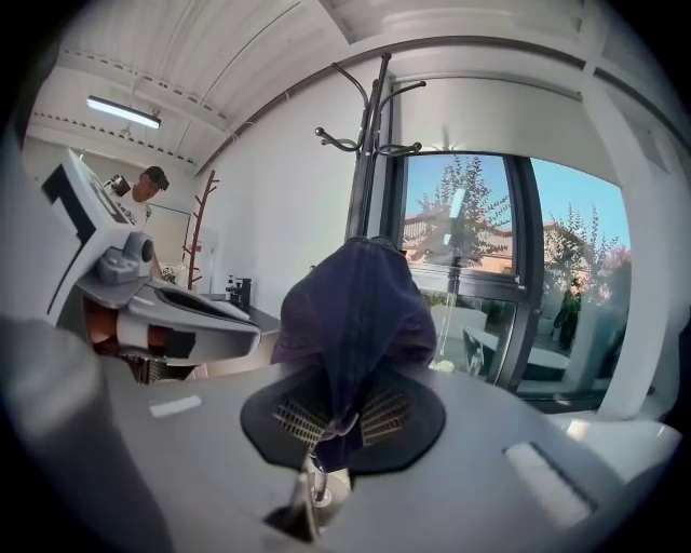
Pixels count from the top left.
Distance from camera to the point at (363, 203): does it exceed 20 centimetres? yes
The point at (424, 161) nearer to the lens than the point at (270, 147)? yes
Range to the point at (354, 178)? 36.7 centimetres
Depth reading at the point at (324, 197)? 70.9 centimetres
